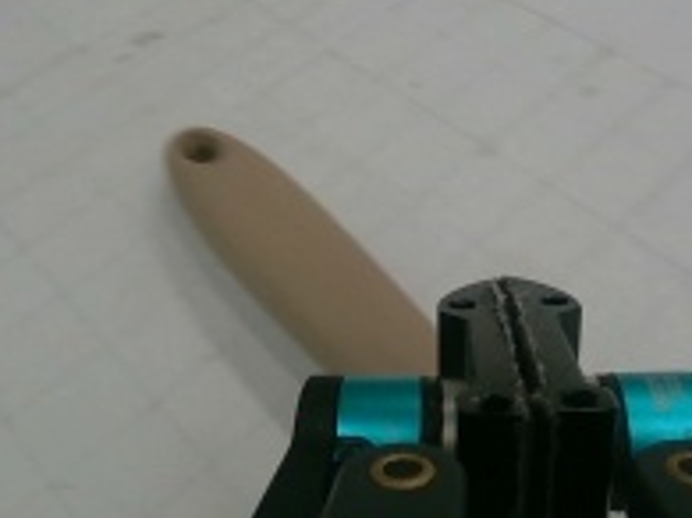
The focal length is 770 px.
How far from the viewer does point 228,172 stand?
18.5 cm

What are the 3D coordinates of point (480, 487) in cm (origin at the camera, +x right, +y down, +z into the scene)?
(1.3, 2.2, 7.1)

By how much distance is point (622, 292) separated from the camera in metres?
0.153

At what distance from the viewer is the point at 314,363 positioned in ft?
0.500

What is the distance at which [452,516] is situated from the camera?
0.192 feet

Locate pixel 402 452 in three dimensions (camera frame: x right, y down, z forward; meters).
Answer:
(0.005, 0.017, 0.068)

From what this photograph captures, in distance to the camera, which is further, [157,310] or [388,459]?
[157,310]

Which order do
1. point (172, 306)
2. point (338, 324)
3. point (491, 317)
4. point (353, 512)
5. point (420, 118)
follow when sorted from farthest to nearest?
point (420, 118) → point (172, 306) → point (338, 324) → point (491, 317) → point (353, 512)

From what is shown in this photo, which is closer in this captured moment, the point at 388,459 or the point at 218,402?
the point at 388,459

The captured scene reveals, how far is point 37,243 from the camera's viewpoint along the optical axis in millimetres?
189

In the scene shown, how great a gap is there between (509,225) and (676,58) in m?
0.071

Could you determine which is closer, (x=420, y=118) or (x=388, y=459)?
(x=388, y=459)

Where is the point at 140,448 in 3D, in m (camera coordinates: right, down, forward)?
(-0.039, 0.036, 0.149)

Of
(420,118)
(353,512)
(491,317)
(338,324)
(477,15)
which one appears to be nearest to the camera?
(353,512)

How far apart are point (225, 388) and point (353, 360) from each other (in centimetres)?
2.9

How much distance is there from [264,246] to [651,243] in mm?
82

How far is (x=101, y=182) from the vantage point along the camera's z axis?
0.653 feet

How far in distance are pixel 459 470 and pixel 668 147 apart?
137 millimetres

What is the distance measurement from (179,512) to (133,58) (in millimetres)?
140

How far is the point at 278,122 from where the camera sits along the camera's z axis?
0.203 meters

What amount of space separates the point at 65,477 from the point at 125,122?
10.0cm

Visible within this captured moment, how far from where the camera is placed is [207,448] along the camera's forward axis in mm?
147

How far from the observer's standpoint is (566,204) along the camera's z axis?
0.170 meters
